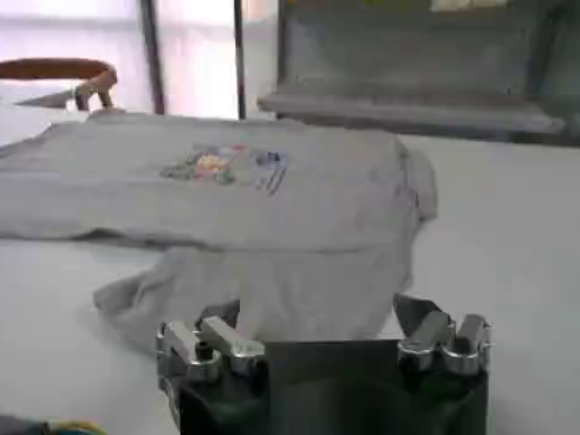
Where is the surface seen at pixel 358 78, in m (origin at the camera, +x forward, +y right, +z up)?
(1.486, 0.263, 0.527)

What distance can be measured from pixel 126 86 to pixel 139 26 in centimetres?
29.7

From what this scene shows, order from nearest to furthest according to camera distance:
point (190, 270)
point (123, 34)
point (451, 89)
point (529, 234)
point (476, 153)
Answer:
point (190, 270) < point (529, 234) < point (476, 153) < point (451, 89) < point (123, 34)

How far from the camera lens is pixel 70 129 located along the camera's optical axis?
65.5cm

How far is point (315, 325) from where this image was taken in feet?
0.831

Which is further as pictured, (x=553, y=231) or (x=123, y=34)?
(x=123, y=34)

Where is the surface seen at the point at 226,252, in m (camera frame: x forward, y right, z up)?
(0.328, -0.053, -0.029)

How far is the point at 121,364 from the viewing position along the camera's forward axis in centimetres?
22.6

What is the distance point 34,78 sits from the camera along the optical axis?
5.970ft

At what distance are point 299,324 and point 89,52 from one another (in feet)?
7.091

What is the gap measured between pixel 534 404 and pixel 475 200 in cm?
27.0

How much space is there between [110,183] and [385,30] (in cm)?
125.9

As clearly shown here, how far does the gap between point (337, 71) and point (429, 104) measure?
1.485 ft

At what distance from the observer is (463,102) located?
3.993 feet

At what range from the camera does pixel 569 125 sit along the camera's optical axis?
3.406 feet

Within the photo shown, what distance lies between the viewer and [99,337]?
245 millimetres

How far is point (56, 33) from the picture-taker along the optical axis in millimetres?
1965

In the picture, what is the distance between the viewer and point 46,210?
1.288ft

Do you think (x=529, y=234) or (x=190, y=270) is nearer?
(x=190, y=270)

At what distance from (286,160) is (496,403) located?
1.296 feet

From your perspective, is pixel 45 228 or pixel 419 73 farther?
pixel 419 73

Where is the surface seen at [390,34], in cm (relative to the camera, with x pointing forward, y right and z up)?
(139.6, 36.2, 65.5)

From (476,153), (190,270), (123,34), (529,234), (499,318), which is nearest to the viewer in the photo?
(499,318)
